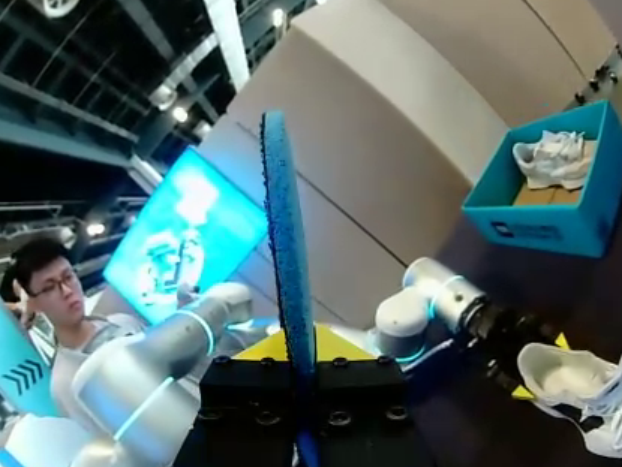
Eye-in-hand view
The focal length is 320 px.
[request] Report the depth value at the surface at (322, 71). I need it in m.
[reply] ~1.607 meters
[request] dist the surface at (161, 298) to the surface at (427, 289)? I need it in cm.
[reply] ~165.1 centimeters
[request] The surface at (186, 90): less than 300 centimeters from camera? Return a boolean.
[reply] false
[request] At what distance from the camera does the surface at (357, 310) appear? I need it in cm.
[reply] ~214.7 centimeters
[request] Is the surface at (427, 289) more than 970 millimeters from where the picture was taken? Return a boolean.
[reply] false
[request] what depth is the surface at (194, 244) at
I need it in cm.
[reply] ~168.9 centimeters
